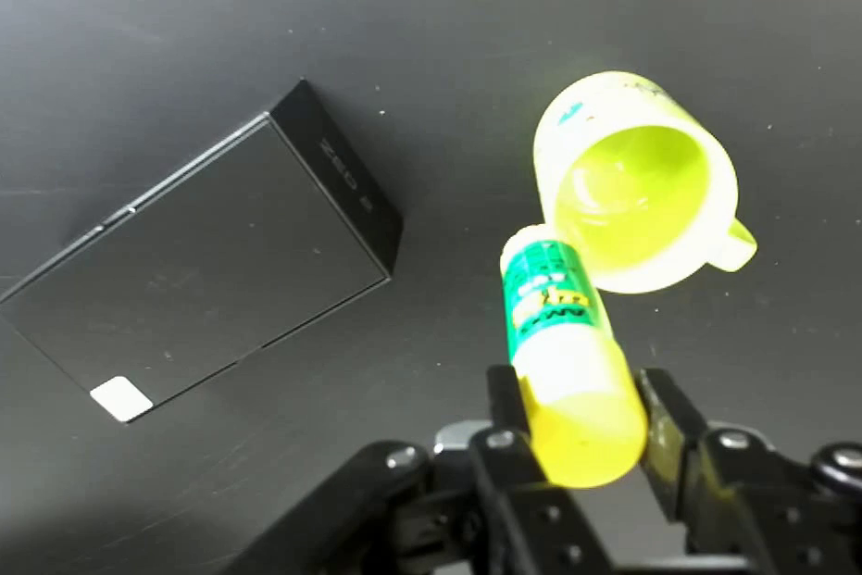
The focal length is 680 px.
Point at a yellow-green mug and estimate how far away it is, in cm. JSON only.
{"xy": [636, 198], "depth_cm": 39.1}
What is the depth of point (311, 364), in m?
0.488
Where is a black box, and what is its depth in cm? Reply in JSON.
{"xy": [206, 259], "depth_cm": 35.5}
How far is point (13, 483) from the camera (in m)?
0.559
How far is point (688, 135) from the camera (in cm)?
33.1
